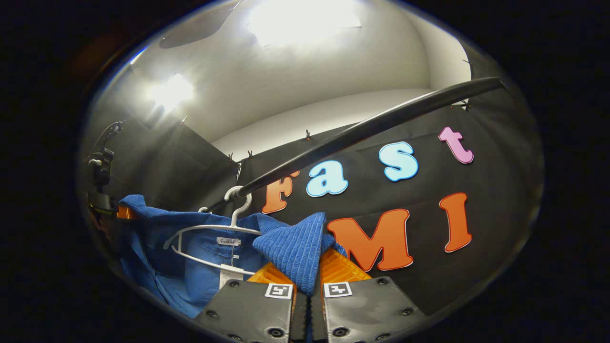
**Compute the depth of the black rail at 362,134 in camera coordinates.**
127 mm.

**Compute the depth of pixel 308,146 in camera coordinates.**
1002 mm.

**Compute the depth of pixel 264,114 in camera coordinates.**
2249 mm.

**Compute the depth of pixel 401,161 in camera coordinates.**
631 mm.

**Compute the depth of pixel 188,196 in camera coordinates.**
770 mm.

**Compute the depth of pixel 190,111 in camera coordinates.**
2014 mm.

